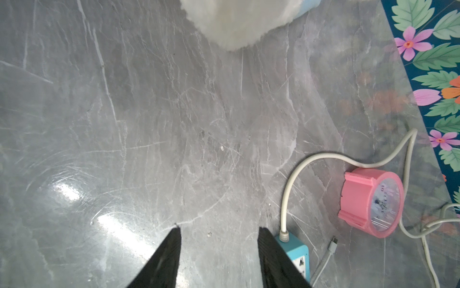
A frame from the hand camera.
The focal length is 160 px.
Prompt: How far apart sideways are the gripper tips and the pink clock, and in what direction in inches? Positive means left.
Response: -9.7

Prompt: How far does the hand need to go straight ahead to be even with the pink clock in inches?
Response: 5.3

